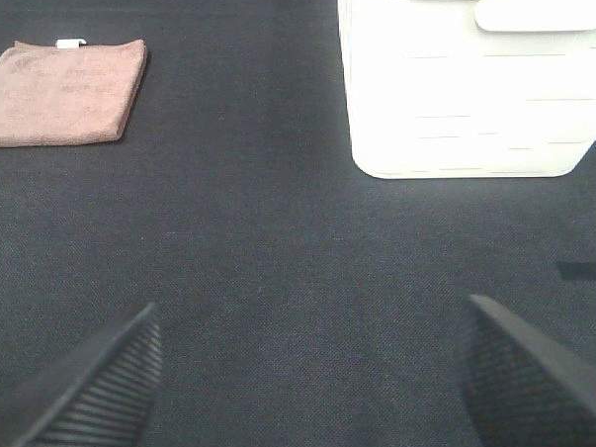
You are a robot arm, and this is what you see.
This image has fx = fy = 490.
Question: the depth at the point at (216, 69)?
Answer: 57.5 centimetres

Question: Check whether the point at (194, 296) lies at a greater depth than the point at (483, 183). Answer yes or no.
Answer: No

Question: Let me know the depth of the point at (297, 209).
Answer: 44.5 centimetres

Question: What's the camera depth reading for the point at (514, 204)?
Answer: 44.5 centimetres

